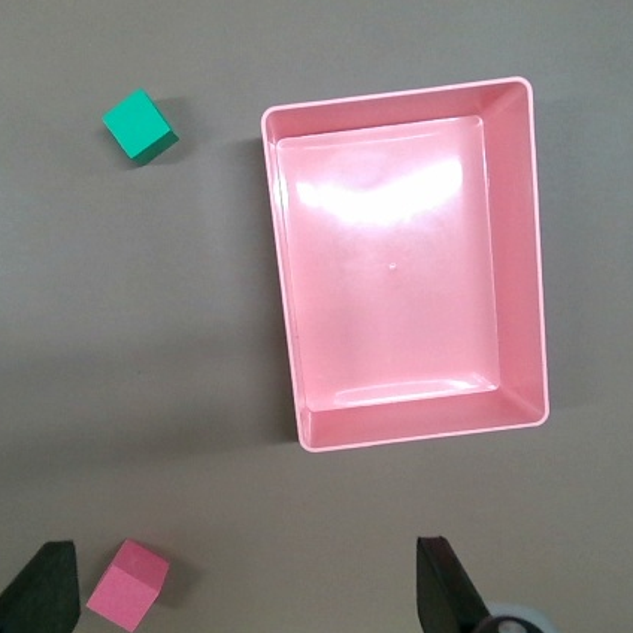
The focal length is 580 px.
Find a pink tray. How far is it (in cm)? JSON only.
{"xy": [403, 193], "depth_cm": 61.5}
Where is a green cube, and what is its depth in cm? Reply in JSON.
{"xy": [141, 129], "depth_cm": 55.6}
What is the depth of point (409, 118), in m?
0.588
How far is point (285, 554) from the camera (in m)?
0.685
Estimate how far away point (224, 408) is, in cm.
65.6
